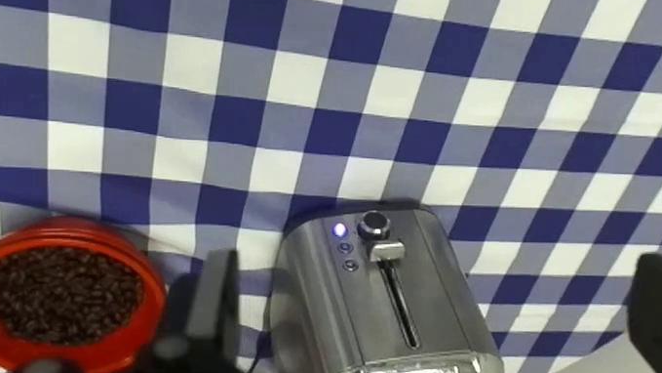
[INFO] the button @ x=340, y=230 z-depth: 59.2 centimetres
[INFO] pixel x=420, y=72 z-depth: 56.1 centimetres
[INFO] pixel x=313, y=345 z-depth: 53.5 centimetres
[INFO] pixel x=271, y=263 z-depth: 64.8 centimetres
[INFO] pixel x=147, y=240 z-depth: 60.5 centimetres
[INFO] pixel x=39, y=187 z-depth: 55.4 centimetres
